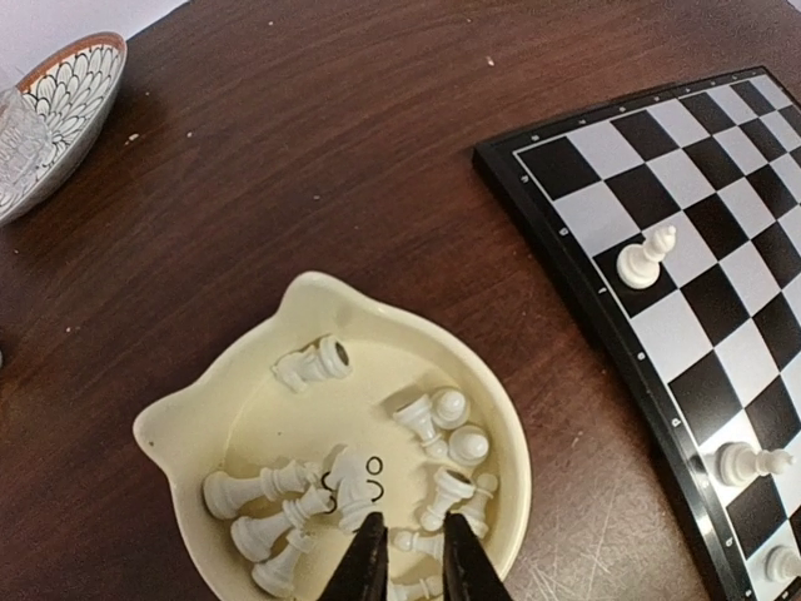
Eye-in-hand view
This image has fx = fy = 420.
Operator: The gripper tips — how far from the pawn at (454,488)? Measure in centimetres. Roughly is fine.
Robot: About 5 centimetres
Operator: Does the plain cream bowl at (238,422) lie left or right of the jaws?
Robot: Left
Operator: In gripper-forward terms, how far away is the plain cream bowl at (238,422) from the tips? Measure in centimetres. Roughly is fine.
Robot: About 6 centimetres
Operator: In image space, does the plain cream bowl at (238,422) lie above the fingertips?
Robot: Yes
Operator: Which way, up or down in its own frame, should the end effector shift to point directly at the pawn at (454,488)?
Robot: Down
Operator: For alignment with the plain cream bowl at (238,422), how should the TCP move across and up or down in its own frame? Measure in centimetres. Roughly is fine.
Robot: 7 centimetres to the left and 2 centimetres down
